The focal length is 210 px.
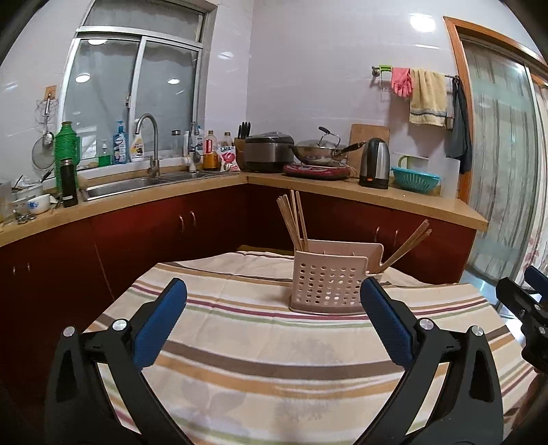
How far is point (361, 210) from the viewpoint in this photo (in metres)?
0.78

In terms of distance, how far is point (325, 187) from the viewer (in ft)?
2.74

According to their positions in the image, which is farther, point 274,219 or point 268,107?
point 268,107

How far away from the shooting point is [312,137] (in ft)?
4.61

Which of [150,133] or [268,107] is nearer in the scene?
[150,133]

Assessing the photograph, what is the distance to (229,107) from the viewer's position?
1539 mm

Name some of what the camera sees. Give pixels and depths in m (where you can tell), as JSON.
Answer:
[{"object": "striped cloth", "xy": [260, 342], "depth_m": 0.335}, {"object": "sink", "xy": [137, 181]}, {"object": "desk", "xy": [239, 358], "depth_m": 0.295}, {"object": "gap stand dark red cabinets", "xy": [144, 239], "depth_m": 0.685}]

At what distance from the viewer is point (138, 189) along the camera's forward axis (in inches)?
26.16

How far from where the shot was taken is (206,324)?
14.37 inches

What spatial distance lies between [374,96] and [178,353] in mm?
1518

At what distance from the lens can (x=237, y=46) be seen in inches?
54.16

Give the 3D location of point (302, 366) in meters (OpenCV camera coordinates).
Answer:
(0.045, 0.238, 0.284)

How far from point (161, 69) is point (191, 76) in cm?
28.0

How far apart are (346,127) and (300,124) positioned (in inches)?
14.18

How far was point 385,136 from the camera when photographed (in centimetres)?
108.1

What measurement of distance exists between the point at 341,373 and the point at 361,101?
1.42m

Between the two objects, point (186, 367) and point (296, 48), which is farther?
point (296, 48)

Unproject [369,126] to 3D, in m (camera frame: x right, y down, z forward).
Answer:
(0.594, -0.592, 1.130)
